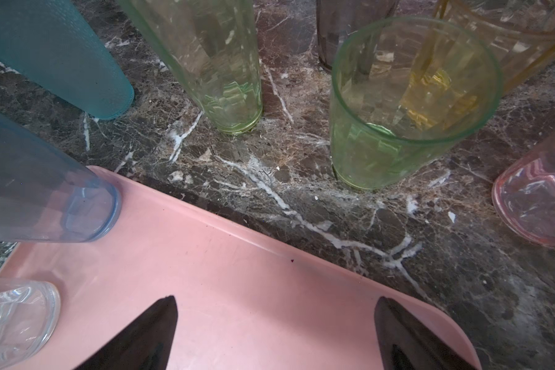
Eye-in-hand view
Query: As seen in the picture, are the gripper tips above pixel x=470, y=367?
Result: yes
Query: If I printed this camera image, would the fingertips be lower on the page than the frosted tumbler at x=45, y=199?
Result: yes
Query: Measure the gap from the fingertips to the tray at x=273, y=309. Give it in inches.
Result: 3.1 in
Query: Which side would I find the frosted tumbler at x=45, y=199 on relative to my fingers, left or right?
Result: left
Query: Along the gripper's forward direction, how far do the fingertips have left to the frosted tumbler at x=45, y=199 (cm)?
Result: 6.8 cm
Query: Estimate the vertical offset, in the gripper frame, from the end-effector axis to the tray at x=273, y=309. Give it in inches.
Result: down 2.5 in
